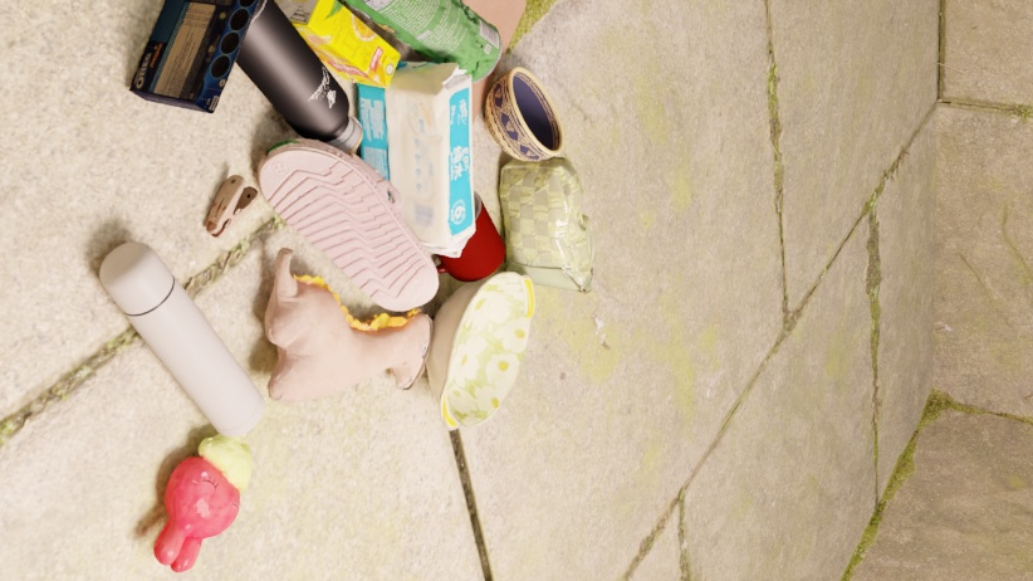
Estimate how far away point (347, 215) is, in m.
1.101
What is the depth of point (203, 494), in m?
1.040
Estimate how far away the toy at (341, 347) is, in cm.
119.1
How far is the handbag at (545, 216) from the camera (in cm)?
142.3
